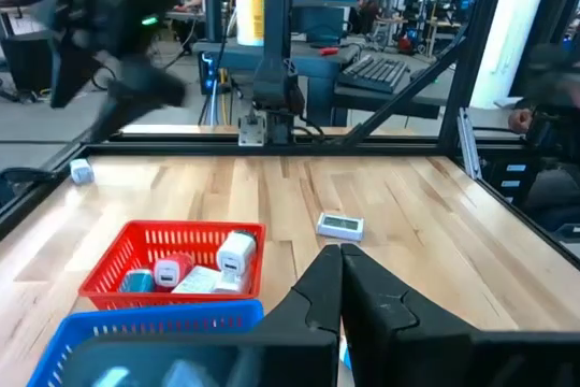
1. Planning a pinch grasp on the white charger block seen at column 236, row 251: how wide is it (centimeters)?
3.1
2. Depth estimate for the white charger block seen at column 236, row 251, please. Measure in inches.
13.0
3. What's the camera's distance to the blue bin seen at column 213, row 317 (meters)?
0.287
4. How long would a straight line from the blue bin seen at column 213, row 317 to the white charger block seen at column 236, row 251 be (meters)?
0.066
